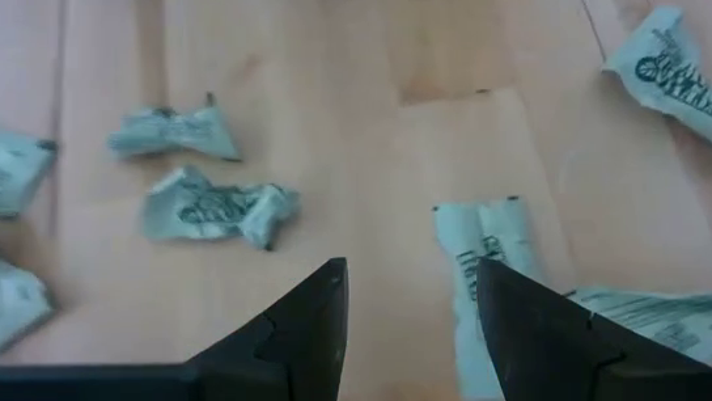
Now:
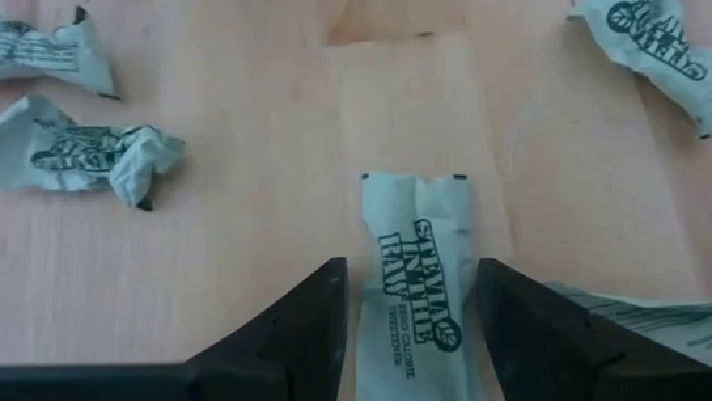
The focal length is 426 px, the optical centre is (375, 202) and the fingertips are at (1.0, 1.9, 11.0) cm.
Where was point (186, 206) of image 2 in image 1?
[300, 244]
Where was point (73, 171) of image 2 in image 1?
[212, 222]
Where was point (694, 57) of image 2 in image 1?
out of view
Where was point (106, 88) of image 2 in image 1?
[231, 154]
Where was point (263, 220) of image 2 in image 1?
[364, 251]
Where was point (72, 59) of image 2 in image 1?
[207, 134]
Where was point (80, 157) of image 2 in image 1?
[219, 212]
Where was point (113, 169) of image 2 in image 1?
[245, 220]
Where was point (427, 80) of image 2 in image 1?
[486, 128]
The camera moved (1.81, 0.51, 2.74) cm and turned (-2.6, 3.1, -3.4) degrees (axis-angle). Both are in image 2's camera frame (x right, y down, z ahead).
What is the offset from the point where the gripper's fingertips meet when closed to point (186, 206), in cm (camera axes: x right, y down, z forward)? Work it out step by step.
Match in image 1: (300, 244)
Lens distortion: small
Corrected for the turn = (300, 244) rotated by (2.6, -3.1, 3.4) degrees = (274, 220)
Disparity in x = 274 - 186 = 88 px
Pixels from centre = 274 - 375 = -101 px
Depth = (focal length · move right - pixels from centre · move ahead) / disparity = (426 · 1.81 - (-101) · 2.74) / 88 = (771.06 - (-276.74)) / 88 = 1047.8 / 88 = 11.9 cm
Right of the camera = (x - centre x) · depth / focal length = (186 - 375) · 11.9 / 426 = -5.3 cm
Down from the camera = (y - centre y) · depth / focal length = (206 - 202) · 11.9 / 426 = 0.1 cm
From the fingertips = (right, down, depth) - fingertips = (-5.3, 0.1, 11.9) - (1.0, 1.9, 11.0) = (-6.3, -1.8, 0.9) cm
Would the fingertips close on that exact spot? no
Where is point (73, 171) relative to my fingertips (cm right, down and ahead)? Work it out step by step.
Match in image 1: (212, 222)
Lens distortion: small
Corrected for the turn = (212, 222) rotated by (2.6, -3.1, 3.4) degrees = (185, 192)
Disparity in x = 185 - 73 = 112 px
Pixels from centre = 185 - 375 = -190 px
Depth = (focal length · move right - pixels from centre · move ahead) / disparity = (426 · 1.81 - (-190) · 2.74) / 112 = (771.06 - (-520.6)) / 112 = 1291.66 / 112 = 11.5 cm
Right of the camera ≈ -8.3 cm
Down from the camera ≈ -0.9 cm
From the fingertips = (right, down, depth) - fingertips = (-8.3, -0.9, 11.5) - (1.0, 1.9, 11.0) = (-9.3, -2.8, 0.5) cm
Would the fingertips close on that exact spot? no
